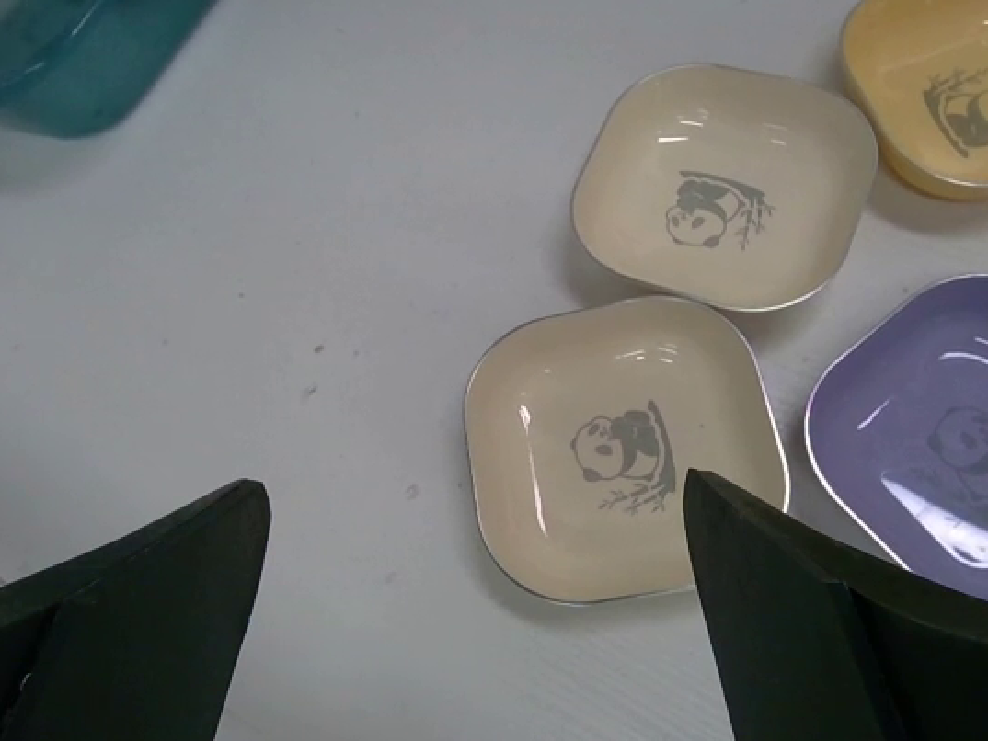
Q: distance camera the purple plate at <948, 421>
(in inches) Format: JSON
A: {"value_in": 13.6}
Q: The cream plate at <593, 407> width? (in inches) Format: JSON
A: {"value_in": 5.7}
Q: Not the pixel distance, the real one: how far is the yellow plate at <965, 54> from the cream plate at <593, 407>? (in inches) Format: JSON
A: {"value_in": 11.7}
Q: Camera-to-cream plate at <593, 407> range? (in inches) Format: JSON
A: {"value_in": 15.1}
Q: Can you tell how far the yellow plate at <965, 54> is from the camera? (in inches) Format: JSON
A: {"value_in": 16.2}
